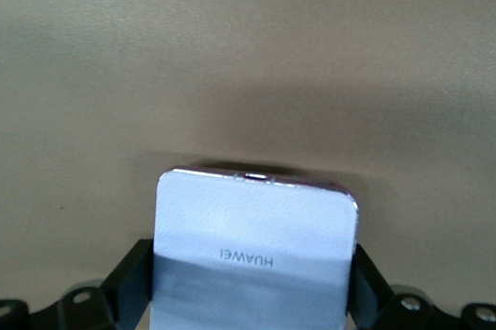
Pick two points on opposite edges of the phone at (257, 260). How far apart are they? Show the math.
Actual span ≈ 7.2 cm
Endpoints: (154, 256), (349, 265)
Apparent span = √((349 − 154)² + (265 − 256)²) = 195 px
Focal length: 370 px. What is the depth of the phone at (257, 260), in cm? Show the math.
Depth = focal length × actual span / apparent span = 370 × 7.2 / 195 = 13.7 cm
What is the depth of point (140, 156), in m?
0.161
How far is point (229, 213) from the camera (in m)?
0.133
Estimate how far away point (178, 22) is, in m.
0.151
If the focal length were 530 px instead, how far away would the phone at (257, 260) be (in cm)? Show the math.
Depth = focal length × actual span / apparent span = 530 × 7.2 / 195 = 19.6 cm
